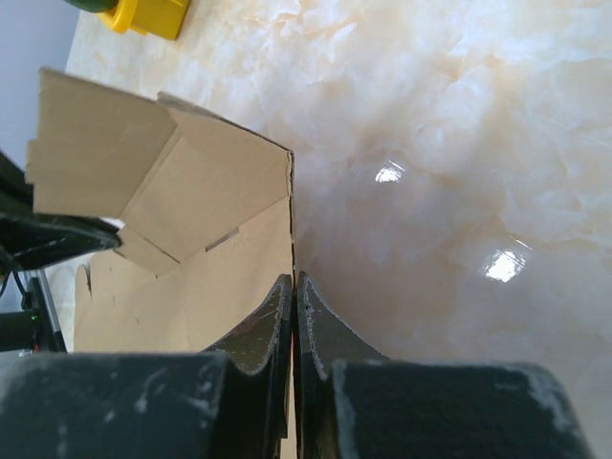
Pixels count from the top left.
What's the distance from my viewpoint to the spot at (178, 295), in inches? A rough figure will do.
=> 13 in.
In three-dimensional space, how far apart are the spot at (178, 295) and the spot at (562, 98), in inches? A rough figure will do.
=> 12 in.
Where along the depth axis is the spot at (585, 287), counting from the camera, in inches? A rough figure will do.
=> 6 in.
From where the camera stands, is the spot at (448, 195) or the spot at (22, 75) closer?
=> The spot at (448, 195).
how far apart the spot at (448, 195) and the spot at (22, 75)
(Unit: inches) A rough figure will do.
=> 31 in.
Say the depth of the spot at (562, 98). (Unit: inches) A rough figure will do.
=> 6 in.
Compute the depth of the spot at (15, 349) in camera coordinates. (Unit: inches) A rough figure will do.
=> 23 in.
